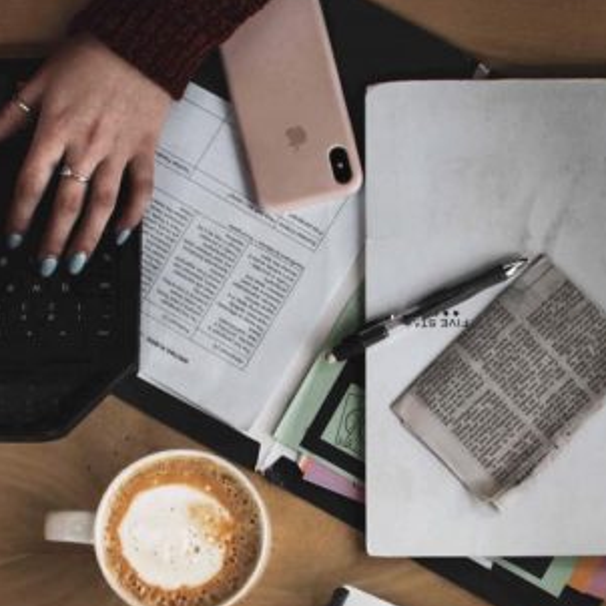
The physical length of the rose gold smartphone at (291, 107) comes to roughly 131 millimetres.
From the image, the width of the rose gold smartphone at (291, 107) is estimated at 70 millimetres.
